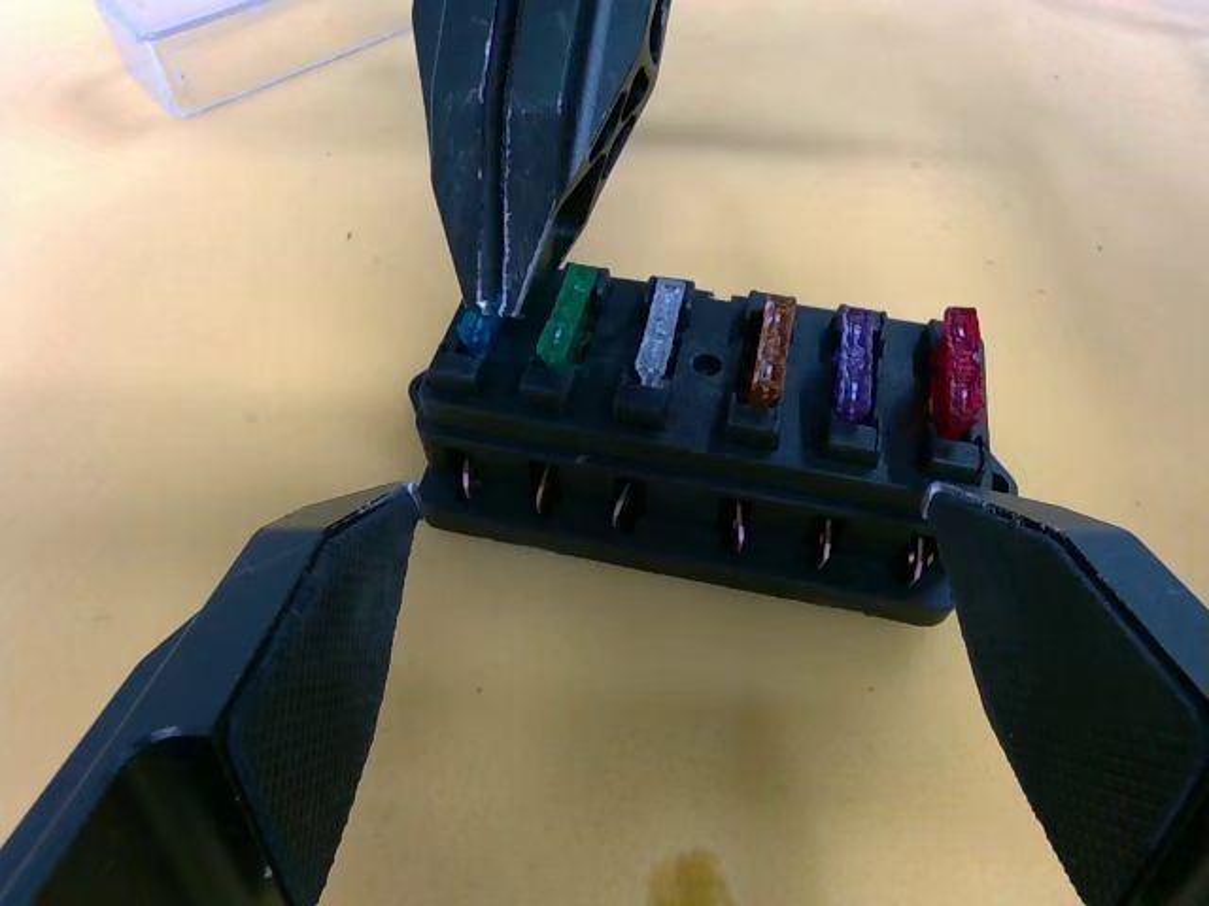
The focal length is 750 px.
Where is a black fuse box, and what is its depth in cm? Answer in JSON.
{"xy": [677, 480], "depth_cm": 11.7}
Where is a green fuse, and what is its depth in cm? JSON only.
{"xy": [560, 340], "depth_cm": 11.8}
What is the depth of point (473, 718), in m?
0.12
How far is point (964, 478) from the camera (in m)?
0.11
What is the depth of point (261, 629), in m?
0.06
